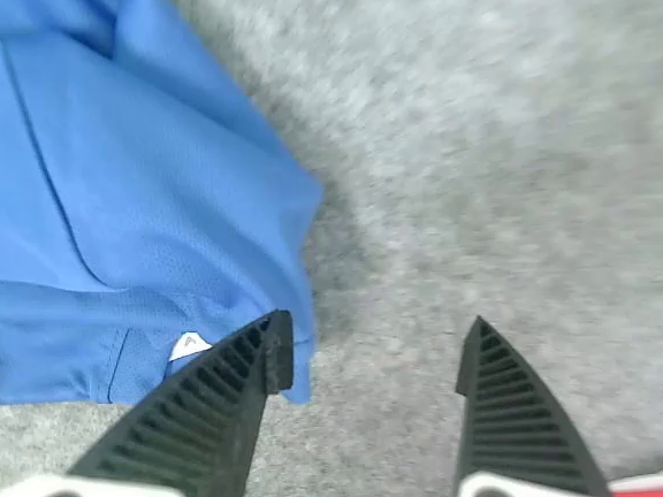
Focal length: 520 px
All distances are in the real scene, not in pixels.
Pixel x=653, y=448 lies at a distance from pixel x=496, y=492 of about 9 inches.
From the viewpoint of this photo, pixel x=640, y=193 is 8 inches away.
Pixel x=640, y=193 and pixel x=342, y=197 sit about 5 inches from each other.
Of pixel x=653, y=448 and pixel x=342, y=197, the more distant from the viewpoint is pixel x=653, y=448.
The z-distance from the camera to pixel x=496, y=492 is 3 inches.
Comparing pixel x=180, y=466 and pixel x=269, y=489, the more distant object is pixel x=269, y=489.
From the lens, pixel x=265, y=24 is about 7 inches away.
